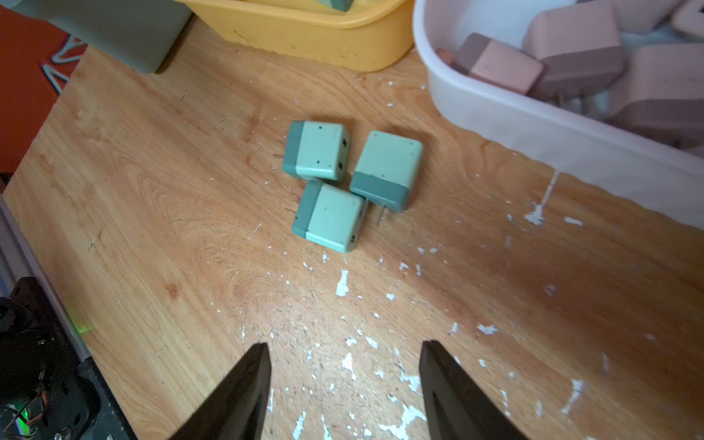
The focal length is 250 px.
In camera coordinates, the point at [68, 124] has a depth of 0.34 m.
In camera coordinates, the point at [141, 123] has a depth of 0.29 m.
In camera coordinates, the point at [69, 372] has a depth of 0.26 m.
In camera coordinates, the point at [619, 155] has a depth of 0.11 m.
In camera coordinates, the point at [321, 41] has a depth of 0.18 m.
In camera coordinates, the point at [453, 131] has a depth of 0.19 m.
